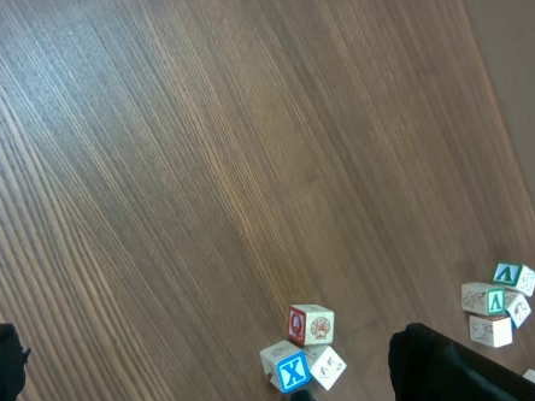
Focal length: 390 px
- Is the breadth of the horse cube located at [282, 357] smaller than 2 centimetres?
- No.
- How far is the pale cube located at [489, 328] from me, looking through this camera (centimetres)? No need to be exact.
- 44 centimetres.
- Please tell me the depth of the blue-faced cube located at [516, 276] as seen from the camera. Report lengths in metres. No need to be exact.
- 0.45 metres.
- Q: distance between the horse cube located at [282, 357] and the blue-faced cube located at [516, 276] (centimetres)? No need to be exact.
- 32 centimetres.
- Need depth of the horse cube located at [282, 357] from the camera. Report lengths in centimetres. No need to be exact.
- 34 centimetres.
